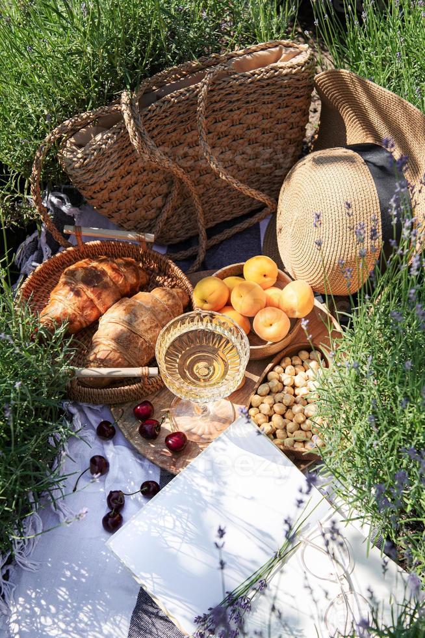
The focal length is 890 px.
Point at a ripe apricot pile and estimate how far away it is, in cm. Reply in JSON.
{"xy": [256, 299], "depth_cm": 109.9}
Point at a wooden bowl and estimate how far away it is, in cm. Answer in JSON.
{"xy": [271, 366], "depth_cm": 109.3}
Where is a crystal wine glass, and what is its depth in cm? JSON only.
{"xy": [202, 371], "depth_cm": 110.1}
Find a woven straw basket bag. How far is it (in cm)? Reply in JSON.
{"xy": [192, 146], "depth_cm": 117.3}
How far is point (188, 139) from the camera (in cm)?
116.2
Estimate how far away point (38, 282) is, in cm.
114.9
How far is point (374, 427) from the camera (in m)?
0.910
